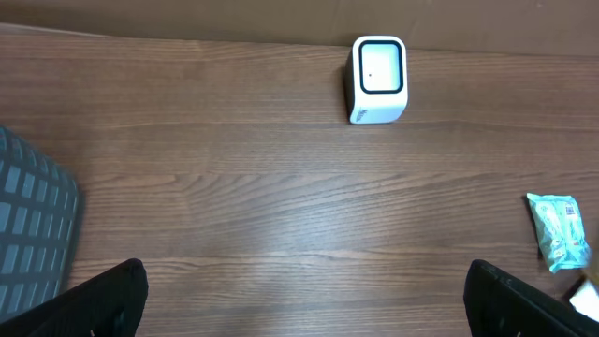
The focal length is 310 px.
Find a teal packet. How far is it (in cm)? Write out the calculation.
Position in the image: (564, 247)
Edge pixels: (552, 196), (569, 268)
Apparent size = √((569 − 552)² + (268 − 196)²) = 74 px
Physical size ≈ 11.6 cm
Distance from the camera = focal length × physical size / apparent size = 310 × 11.6 / 74 = 48.6 cm
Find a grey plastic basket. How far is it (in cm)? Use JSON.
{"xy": [40, 195], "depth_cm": 32.8}
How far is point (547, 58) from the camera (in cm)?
63.3
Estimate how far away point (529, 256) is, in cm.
49.7
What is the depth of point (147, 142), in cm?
48.0
